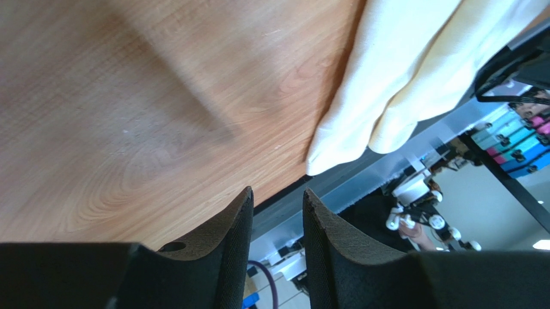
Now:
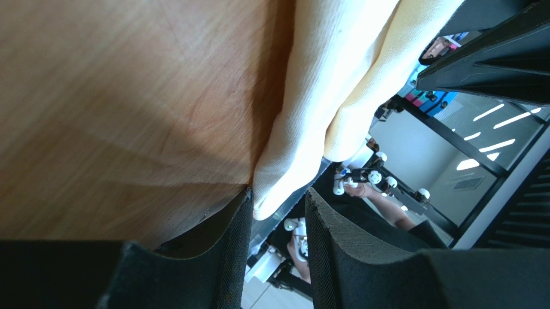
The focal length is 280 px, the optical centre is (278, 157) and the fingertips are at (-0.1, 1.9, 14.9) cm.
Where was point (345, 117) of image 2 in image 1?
[389, 115]
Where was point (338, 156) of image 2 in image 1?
[380, 148]
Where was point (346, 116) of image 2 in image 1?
[391, 115]
